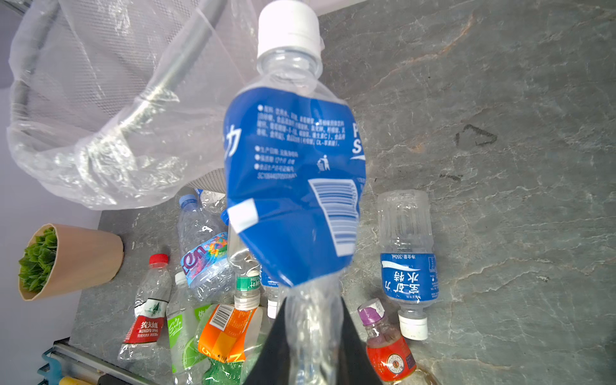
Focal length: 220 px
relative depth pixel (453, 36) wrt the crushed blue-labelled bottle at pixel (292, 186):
27.5 cm
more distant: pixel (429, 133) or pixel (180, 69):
Pixel (429, 133)
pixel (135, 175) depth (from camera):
13.6 cm
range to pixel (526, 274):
25.7 cm
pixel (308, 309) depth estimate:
7.2 cm
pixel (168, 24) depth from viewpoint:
28.8 cm
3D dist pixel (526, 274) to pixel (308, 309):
32.2 cm
